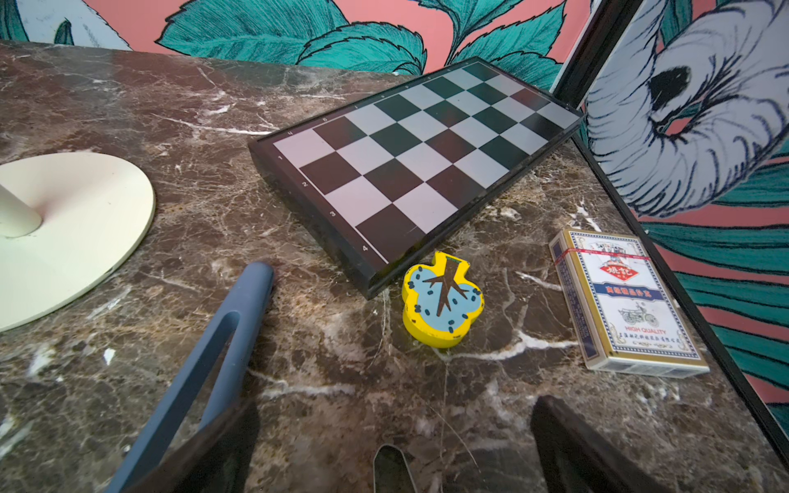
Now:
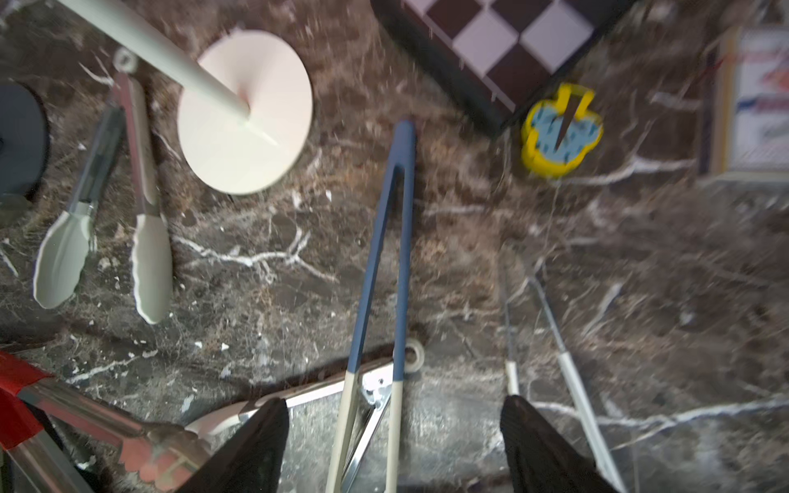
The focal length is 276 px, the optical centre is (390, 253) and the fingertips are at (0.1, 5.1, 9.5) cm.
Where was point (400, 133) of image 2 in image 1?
[248, 275]
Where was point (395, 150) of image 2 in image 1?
[234, 294]
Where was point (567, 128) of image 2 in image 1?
[448, 293]
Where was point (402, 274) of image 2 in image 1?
out of view
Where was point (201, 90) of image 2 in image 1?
out of view
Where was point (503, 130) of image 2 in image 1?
[378, 287]
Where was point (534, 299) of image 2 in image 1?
out of view
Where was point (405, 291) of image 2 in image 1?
out of view
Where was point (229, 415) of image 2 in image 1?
out of view
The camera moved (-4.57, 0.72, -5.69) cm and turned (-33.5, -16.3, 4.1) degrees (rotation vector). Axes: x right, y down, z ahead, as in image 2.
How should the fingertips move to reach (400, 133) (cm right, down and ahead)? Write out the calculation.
Match in image 1: (248, 275)
Lens distortion: small
With the camera's turn undone = (248, 275) rotated by (33.5, 16.3, -4.1) degrees = (324, 114)
Parallax in x = 324 - 400 = -76 px
Pixels from centre = 324 - 390 = -66 px
Depth = (focal length * move right - pixels from centre * move ahead) / parallax = (276 * (-4.57) - (-66) * (-5.69)) / (-76) = (-1261.32 - 375.54) / (-76) = -1636.86 / (-76) = 21.5 cm
Right of the camera: about 0.8 cm
Down from the camera: about -8.8 cm
From the fingertips = (right, down, depth) - fingertips = (0.8, -8.8, 21.5) - (0.1, 5.1, 9.5) = (0.7, -13.9, 12.0) cm
Between the fingers? no
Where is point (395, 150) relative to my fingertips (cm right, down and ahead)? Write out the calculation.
Match in image 1: (234, 294)
Lens distortion: small
With the camera's turn undone = (234, 294) rotated by (33.5, 16.3, -4.1) degrees = (317, 136)
Parallax in x = 317 - 395 = -78 px
Pixels from centre = 317 - 390 = -73 px
Depth = (focal length * move right - pixels from centre * move ahead) / parallax = (276 * (-4.57) - (-73) * (-5.69)) / (-78) = (-1261.32 - 415.37) / (-78) = -1676.69 / (-78) = 21.5 cm
Right of the camera: about 0.4 cm
Down from the camera: about -7.5 cm
From the fingertips = (right, down, depth) - fingertips = (0.4, -7.5, 21.5) - (0.1, 5.1, 9.5) = (0.3, -12.6, 12.0) cm
Between the fingers? no
